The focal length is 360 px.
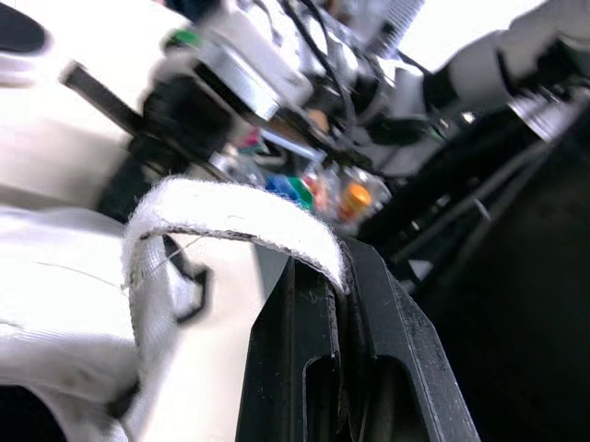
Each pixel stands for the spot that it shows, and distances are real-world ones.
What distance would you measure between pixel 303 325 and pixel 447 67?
0.326 metres

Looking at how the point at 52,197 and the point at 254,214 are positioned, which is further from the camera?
the point at 52,197

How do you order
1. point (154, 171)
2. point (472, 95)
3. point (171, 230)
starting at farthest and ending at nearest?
point (472, 95) → point (154, 171) → point (171, 230)

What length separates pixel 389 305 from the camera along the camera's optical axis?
0.213 feet

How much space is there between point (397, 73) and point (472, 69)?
61 mm

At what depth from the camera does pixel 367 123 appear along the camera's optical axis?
33.5 centimetres

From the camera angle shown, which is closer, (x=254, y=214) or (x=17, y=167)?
(x=254, y=214)

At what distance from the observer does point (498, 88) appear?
0.292 meters

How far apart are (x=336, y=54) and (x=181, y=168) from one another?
0.149 metres

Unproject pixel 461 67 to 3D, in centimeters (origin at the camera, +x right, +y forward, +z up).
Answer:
(14.0, 30.5, 13.0)

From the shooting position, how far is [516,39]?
271 millimetres

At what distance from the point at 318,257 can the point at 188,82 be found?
143mm

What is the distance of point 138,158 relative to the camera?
19.5 cm

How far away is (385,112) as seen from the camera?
0.328 meters

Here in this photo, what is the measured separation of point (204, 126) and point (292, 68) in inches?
2.46

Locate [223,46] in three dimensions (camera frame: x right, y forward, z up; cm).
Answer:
(-2.9, 14.5, 7.0)

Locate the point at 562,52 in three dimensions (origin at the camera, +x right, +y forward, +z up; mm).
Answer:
(186, 250, 117)

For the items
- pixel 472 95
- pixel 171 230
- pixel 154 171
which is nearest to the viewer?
pixel 171 230

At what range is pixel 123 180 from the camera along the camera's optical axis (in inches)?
7.65

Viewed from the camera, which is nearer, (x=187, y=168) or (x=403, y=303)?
(x=403, y=303)

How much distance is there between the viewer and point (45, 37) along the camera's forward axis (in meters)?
0.298

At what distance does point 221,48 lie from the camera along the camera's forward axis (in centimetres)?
14.6

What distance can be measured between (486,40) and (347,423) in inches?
12.79
